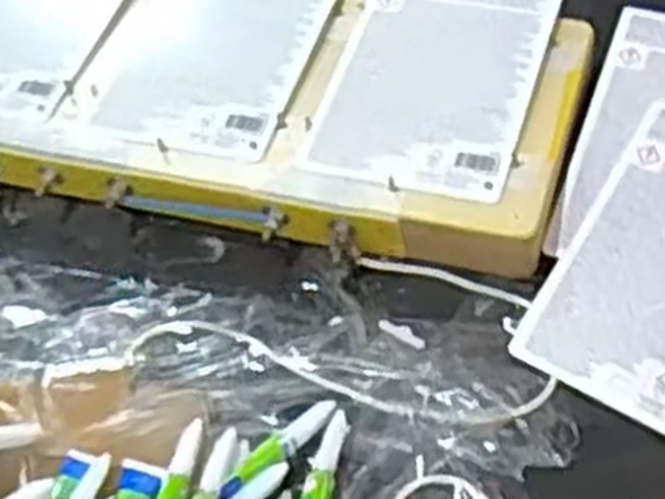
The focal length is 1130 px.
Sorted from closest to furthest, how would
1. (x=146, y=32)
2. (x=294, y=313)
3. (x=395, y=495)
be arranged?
1. (x=395, y=495)
2. (x=294, y=313)
3. (x=146, y=32)

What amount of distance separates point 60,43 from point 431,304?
288mm

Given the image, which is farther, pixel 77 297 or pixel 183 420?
pixel 77 297

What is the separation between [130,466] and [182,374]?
5.9 cm

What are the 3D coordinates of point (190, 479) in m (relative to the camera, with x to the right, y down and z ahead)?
(-0.065, 0.106, 0.544)

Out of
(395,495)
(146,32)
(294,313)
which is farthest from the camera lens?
(146,32)

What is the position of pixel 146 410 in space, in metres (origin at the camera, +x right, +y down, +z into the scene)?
(-0.091, 0.079, 0.576)

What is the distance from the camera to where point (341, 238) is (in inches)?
23.79

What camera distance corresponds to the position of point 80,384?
591mm

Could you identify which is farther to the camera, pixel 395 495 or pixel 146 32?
pixel 146 32

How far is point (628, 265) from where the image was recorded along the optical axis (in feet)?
1.88

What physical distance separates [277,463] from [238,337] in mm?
93

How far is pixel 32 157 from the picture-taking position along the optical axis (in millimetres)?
659

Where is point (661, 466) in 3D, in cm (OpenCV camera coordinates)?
(15.3, 10.1, 52.4)

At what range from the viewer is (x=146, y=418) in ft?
1.88

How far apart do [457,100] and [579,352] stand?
0.16m

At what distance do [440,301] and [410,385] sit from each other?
2.04 inches

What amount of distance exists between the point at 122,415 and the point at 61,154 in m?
0.17

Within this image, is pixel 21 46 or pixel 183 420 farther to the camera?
pixel 21 46

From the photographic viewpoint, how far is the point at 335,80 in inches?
25.49

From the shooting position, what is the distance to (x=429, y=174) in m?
0.60

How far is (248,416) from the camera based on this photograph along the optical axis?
0.57 metres

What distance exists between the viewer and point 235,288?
24.51 inches
